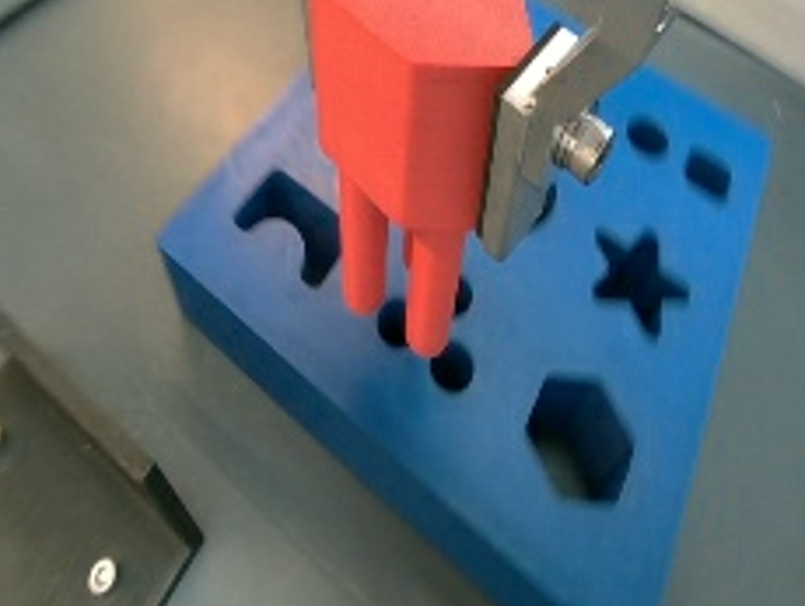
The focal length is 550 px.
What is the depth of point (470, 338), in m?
0.226
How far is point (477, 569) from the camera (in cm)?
21.6
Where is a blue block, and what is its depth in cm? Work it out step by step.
Position in the image: (554, 446)
Edge pixels: (369, 480), (708, 107)
Span in the image = sqrt((708 - 369)**2 + (480 - 107)**2) = 504 px
True span ~ 23.3 cm
Distance = focal length * true span / span in the image = 550 * 23.3 / 504 = 25.4 cm
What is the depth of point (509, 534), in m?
0.194
